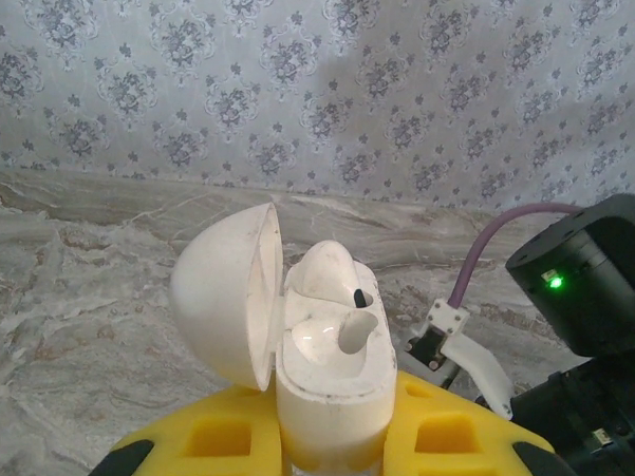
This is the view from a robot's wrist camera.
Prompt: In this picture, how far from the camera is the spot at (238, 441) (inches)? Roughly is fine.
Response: 3 in

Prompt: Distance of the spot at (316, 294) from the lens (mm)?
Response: 81 mm

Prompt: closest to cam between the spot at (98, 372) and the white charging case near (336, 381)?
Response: The white charging case near (336, 381)

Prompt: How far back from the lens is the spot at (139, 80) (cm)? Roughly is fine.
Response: 47 cm

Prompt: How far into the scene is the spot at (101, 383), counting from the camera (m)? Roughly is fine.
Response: 0.32 m

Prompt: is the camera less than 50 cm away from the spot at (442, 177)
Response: No

